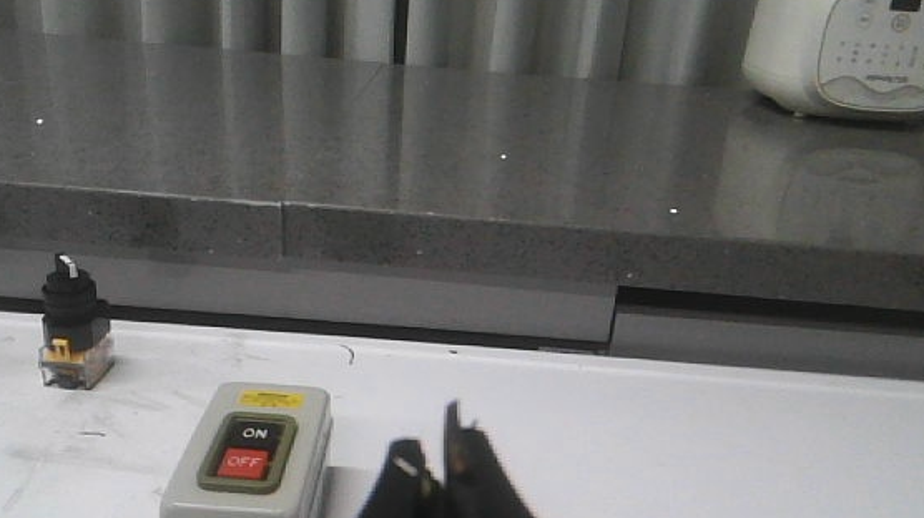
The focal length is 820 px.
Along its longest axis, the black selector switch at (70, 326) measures 7.3 cm.
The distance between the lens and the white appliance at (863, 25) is 82.7 cm.
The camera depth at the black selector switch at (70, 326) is 46.4 cm.
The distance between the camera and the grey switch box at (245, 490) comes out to 32.5 cm.
